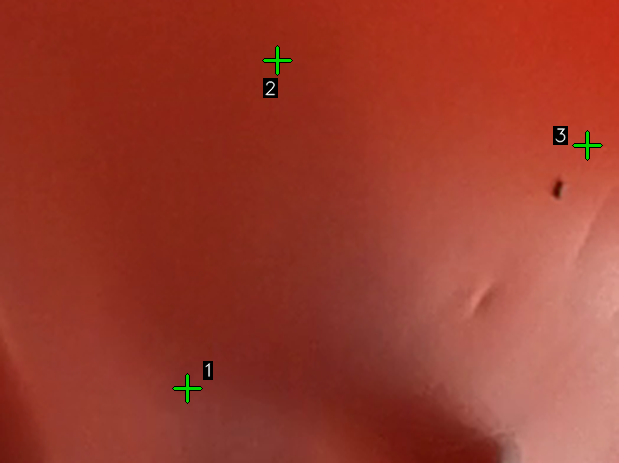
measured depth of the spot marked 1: 10.4cm.
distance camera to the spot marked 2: 9.7cm.
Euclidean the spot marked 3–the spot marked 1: 7.9cm.
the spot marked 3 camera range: 13.5cm.
